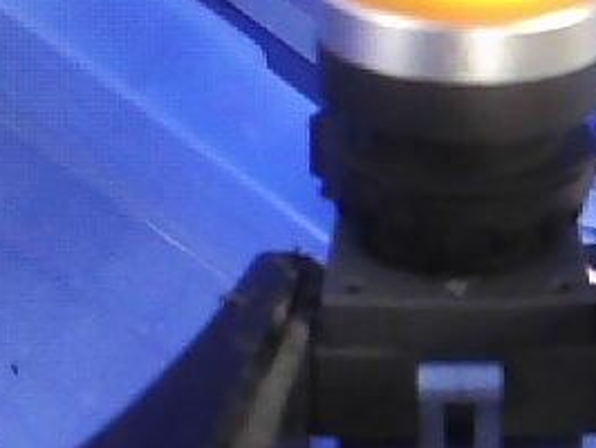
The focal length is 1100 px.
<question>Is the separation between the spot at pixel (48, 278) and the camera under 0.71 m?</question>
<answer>Yes.</answer>
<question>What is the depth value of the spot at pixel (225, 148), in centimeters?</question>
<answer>15.1</answer>
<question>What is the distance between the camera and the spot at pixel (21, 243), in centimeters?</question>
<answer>29.5</answer>
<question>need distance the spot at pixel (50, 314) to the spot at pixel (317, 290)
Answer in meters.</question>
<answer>0.190</answer>
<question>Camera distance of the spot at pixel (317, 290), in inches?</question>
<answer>4.6</answer>
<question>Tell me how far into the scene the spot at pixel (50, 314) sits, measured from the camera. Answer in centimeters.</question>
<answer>29.5</answer>
